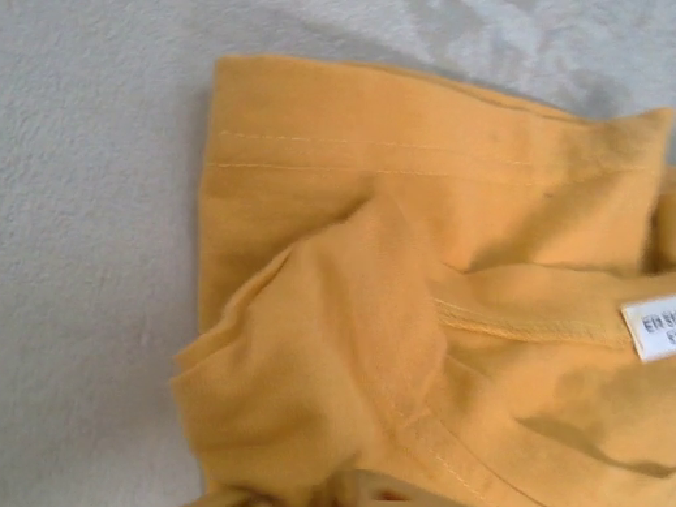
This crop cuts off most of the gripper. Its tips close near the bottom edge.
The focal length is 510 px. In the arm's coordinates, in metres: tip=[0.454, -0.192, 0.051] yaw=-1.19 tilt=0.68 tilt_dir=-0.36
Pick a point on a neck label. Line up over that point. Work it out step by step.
Neck label: pixel (675, 322)
Spot straight below the gripper: (312, 494)
Error right in the picture ≈ 0.127 m
Error up in the picture ≈ 0.032 m
Picture right, in the arm's axes = (cos(yaw), sin(yaw)) = (cos(-1.19), sin(-1.19)) = (0.372, -0.928)
Picture up, in the arm's axes = (-sin(yaw), cos(yaw)) = (0.928, 0.372)
Move = error right * picture right + error up * picture up = 0.127 * (0.372, -0.928) + 0.032 * (0.928, 0.372) = (0.077, -0.106) m
Goal = tip + move = (0.454, -0.192) + (0.077, -0.106) = (0.531, -0.298) m
Length of the move = sqrt(0.077^2 + (-0.106)^2) = 0.131 m
Lined up already (within 0.02 m)? 0.131 >= 0.02, so no
